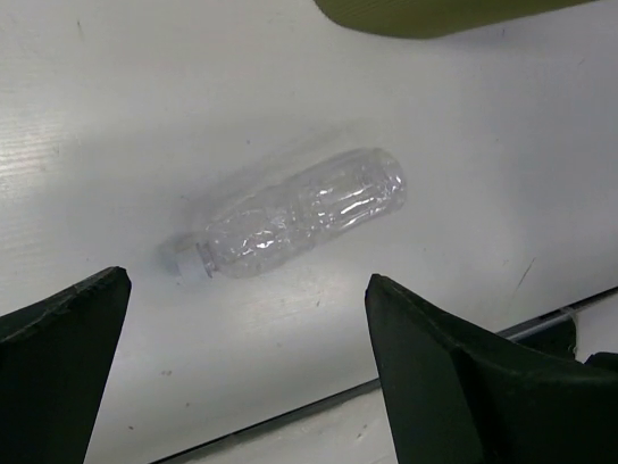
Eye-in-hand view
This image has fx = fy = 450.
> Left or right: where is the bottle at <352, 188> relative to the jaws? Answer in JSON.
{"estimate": "right"}
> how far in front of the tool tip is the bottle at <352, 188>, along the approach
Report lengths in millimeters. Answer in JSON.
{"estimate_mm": 236}
